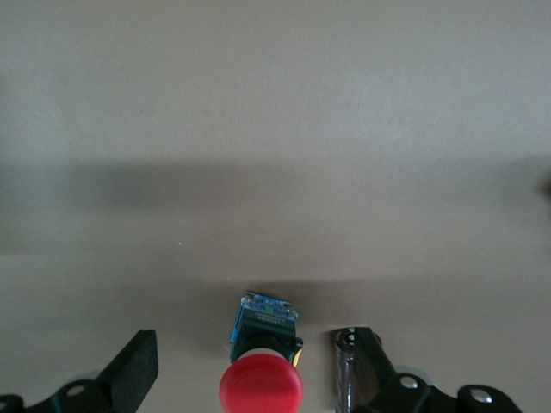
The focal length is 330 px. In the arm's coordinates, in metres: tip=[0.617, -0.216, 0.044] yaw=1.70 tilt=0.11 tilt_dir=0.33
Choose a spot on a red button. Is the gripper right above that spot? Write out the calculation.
Red button: pixel (261, 389)
Going straight down, the gripper lands at: (257, 336)
Gap right in the image ≈ 0.002 m
Gap up in the image ≈ -0.012 m
Image right, in the arm's axes = (cos(yaw), sin(yaw)) = (cos(1.70), sin(1.70)) = (-0.129, 0.992)
Image up, in the arm's axes = (-sin(yaw), cos(yaw)) = (-0.992, -0.129)
Move = gap right * image right + gap up * image up = 0.002 * (-0.129, 0.992) + (-0.012) * (-0.992, -0.129) = (0.012, 0.004) m
New position = tip + move = (0.617, -0.216) + (0.012, 0.004) = (0.629, -0.212) m
Distance to move = sqrt(0.012^2 + 0.004^2) = 0.013 m
Lined up (within 0.02 m)? 0.013 < 0.02, so yes
